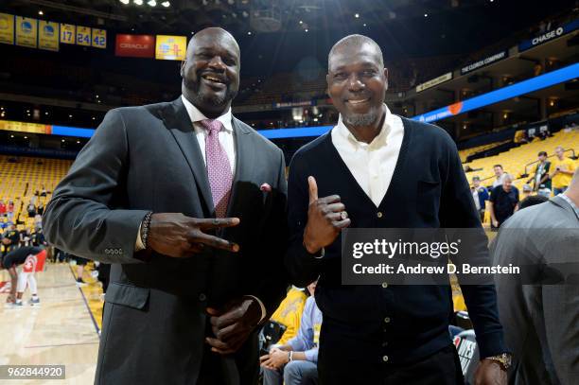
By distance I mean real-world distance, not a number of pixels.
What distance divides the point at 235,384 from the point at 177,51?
20.4 metres

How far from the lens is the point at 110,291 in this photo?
1.36 m

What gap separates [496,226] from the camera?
19.9 ft

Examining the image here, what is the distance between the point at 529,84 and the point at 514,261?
1475 centimetres

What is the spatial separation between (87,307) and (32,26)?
1520 centimetres

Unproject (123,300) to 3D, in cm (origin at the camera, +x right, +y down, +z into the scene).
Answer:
(-48, 31, 131)

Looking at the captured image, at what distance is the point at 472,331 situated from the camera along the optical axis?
2598 mm

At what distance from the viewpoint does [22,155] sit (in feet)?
71.8

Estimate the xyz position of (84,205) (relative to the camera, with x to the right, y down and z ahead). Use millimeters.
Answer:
(-554, 36, 1221)

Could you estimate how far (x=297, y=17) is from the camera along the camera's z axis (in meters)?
19.1

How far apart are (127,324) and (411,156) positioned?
1020mm

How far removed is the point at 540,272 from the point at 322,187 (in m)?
0.78

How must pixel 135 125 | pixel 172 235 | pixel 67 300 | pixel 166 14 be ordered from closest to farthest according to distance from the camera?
pixel 172 235, pixel 135 125, pixel 67 300, pixel 166 14

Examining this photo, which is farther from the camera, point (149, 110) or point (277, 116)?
point (277, 116)

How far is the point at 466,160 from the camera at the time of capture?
52.2ft

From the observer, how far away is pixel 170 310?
130cm

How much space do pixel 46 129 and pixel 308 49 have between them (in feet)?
43.6

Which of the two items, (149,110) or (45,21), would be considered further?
(45,21)

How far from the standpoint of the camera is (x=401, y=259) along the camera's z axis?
1435 mm

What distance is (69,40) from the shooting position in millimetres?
18828

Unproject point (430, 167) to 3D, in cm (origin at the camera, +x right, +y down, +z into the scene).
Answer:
(47, -8, 149)

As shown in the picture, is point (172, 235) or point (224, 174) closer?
point (172, 235)

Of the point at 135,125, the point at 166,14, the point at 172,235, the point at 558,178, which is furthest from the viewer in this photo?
the point at 166,14
